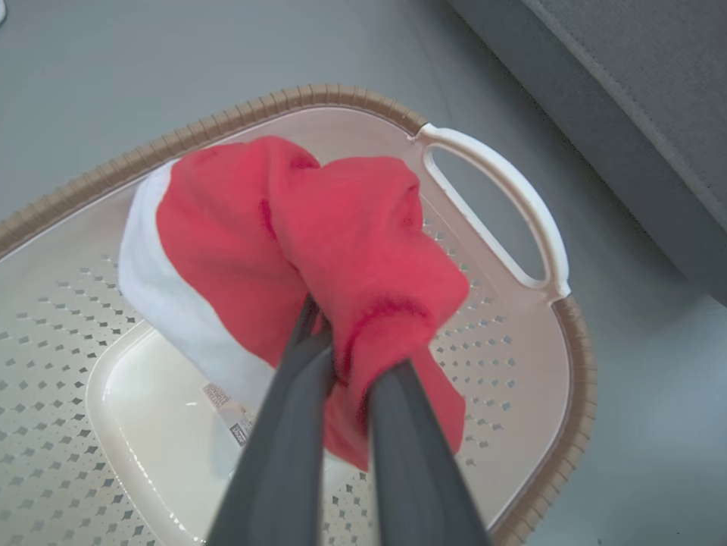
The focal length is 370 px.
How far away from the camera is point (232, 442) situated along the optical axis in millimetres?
280

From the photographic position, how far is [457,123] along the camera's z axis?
401 millimetres

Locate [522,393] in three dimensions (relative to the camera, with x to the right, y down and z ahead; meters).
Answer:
(0.086, 0.064, 0.201)

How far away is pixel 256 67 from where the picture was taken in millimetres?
380

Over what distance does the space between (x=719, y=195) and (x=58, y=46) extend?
0.596 metres

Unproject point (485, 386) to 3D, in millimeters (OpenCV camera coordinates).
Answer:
(75, 69, 228)

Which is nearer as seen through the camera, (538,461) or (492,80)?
(538,461)

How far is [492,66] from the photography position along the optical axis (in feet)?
1.406

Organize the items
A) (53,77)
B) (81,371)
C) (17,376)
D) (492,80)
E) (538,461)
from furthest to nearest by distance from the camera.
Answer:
(492,80) > (53,77) > (81,371) > (17,376) > (538,461)

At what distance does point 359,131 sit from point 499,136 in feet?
0.829

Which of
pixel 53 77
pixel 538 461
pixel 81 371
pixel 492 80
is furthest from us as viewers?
pixel 492 80

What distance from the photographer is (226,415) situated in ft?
0.932

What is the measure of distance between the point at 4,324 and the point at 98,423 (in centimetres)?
11.7

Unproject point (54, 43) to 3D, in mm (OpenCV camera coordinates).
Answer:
(-316, -235, 349)

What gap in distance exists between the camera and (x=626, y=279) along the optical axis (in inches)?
14.77

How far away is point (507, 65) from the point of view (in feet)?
1.162

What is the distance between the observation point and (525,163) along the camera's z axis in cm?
40.2

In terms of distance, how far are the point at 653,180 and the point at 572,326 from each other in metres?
0.195

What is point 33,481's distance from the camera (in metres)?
0.192

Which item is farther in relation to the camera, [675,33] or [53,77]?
[53,77]

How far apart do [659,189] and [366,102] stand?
25.3 centimetres

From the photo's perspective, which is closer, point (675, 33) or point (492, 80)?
point (675, 33)

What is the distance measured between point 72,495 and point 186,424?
81mm
